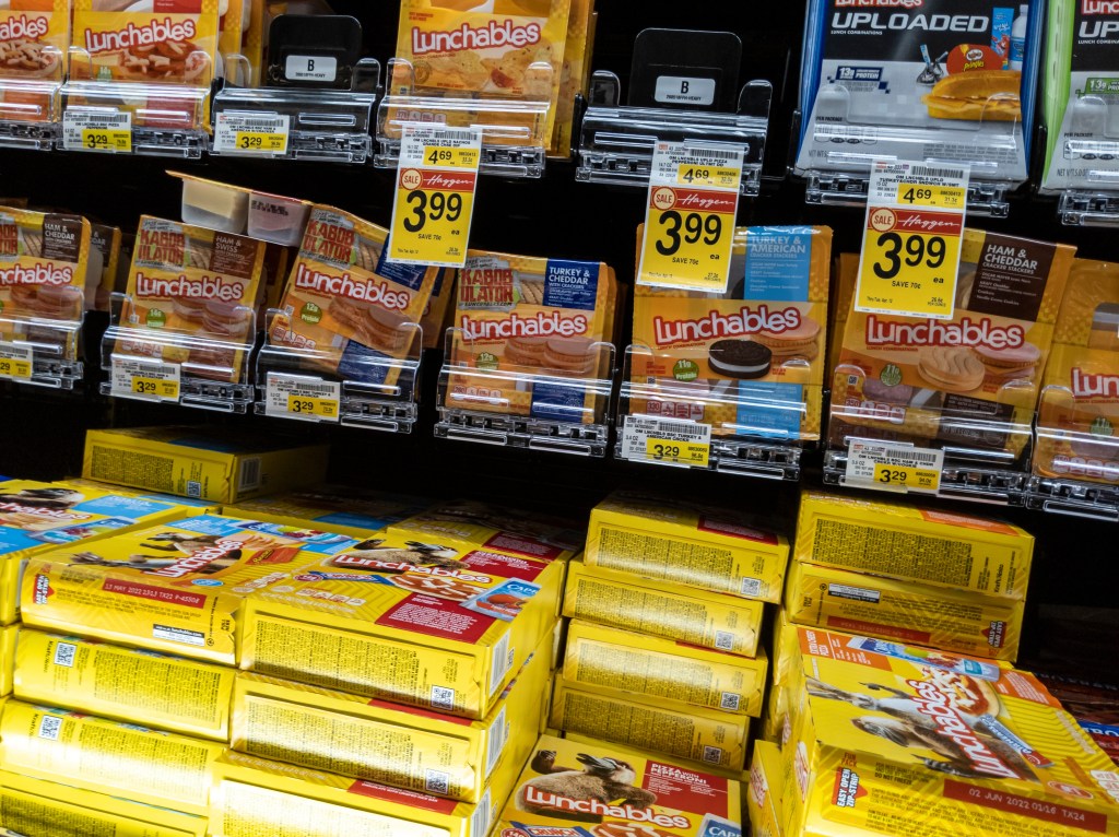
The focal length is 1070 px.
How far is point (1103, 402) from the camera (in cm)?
90.3
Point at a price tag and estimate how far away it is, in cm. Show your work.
Position in the image: (913, 239)
Opposite edges: (902, 316), (923, 164)
Apparent size = √((923 - 902)² + (316 - 164)²) = 153 px
Physical size ≈ 12.7 cm
Depth = focal length · physical size / apparent size = 1070 · 12.7 / 153 = 88.8 cm
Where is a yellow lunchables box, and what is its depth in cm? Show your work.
Position in the image: (167, 582)
Opposite edges: (24, 606), (353, 542)
Apparent size = √((353 - 24)² + (606 - 542)²) = 335 px
Physical size ≈ 26.1 cm
Depth = focal length · physical size / apparent size = 1070 · 26.1 / 335 = 83.4 cm
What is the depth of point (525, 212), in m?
1.20
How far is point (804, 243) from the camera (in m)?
0.93
